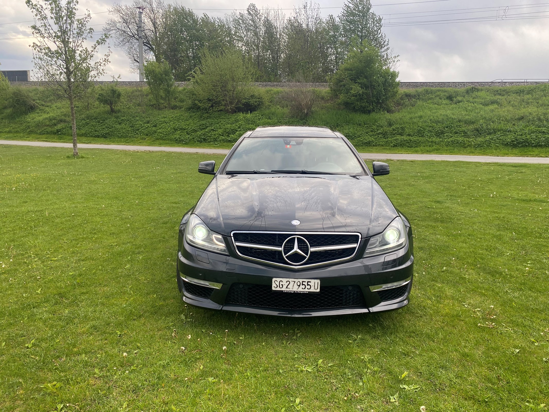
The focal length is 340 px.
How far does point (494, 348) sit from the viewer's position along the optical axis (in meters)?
2.54

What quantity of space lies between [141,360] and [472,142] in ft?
71.4

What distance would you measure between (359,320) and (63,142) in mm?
28137

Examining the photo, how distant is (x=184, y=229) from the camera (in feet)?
9.93

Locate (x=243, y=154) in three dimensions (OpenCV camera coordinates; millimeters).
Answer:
(-375, -630, 4125)

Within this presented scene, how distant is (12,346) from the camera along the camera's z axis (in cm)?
255

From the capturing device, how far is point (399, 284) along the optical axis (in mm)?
2637

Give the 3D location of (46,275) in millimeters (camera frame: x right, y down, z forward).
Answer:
(-2520, 771, 3750)

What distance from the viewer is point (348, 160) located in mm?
4000

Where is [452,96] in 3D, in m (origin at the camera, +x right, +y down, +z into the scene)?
(14.49, -8.91, 27.64)

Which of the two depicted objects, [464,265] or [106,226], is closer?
[464,265]

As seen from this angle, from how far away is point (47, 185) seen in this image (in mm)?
8711

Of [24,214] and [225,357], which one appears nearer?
[225,357]

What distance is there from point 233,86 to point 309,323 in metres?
28.0

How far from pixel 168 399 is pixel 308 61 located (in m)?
42.0

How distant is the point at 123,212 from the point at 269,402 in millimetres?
5320

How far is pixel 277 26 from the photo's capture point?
43.0 meters

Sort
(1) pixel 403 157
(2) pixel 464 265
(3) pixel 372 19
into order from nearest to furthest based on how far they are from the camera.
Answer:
1. (2) pixel 464 265
2. (1) pixel 403 157
3. (3) pixel 372 19

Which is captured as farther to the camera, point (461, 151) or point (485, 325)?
point (461, 151)

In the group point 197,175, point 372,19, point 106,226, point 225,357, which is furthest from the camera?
point 372,19

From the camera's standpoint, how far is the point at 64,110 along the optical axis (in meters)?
30.9

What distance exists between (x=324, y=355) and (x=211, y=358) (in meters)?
0.82

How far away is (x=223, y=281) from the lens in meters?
2.55
